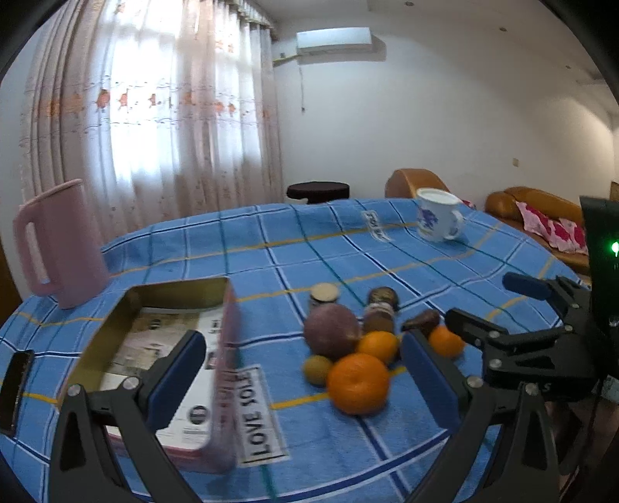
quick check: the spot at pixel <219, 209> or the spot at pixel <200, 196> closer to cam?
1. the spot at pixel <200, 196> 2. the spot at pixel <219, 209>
1
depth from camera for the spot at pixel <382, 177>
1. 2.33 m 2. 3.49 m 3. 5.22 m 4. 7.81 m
1
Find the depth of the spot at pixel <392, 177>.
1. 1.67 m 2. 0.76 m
1
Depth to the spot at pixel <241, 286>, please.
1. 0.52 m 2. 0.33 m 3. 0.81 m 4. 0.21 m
2
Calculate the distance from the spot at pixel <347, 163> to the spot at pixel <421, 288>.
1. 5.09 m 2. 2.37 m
2
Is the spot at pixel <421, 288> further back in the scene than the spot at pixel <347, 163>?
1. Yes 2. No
2
